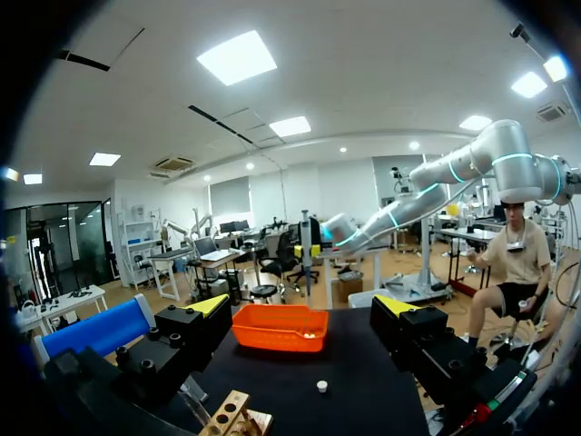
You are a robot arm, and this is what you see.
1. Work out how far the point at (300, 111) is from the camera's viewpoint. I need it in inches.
96.7 inches from the camera.
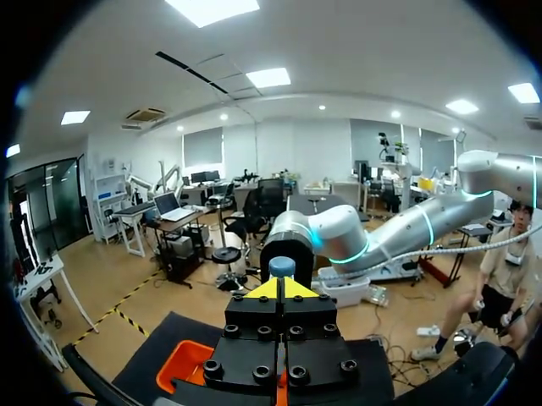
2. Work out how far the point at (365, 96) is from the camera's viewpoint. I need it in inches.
101.1 inches from the camera.
